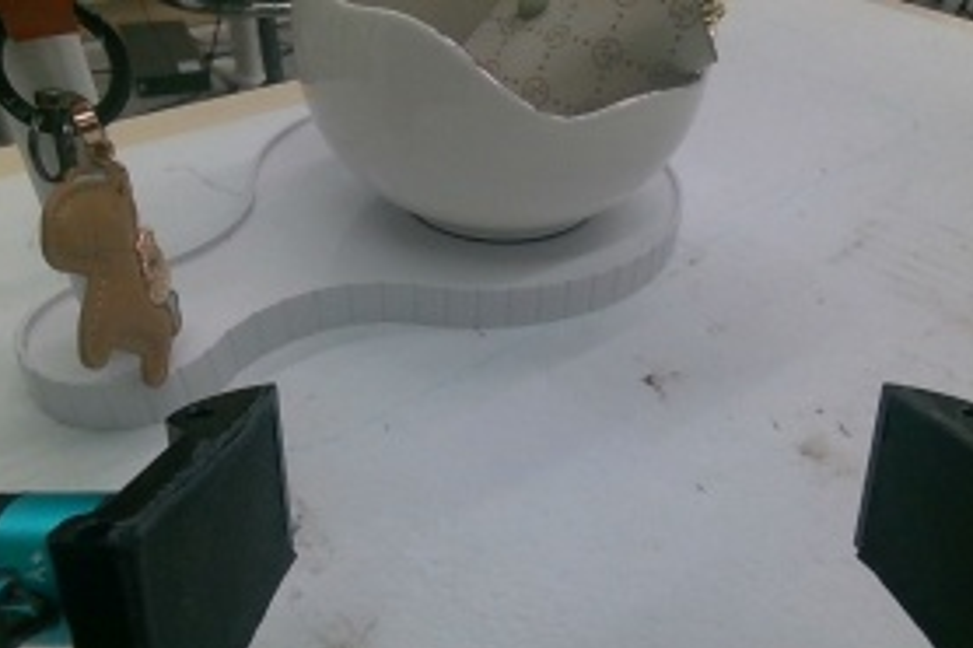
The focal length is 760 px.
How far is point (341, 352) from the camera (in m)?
0.239
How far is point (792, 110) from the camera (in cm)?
41.9
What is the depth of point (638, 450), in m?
0.216
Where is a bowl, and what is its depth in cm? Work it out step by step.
Location: (505, 169)
Edges: (300, 54), (646, 178)
Apparent size = √((646 - 300)² + (178 - 54)²) = 368 px
Physical size ≈ 11.3 cm
Depth = focal length × physical size / apparent size = 760 × 11.3 / 368 = 23.3 cm
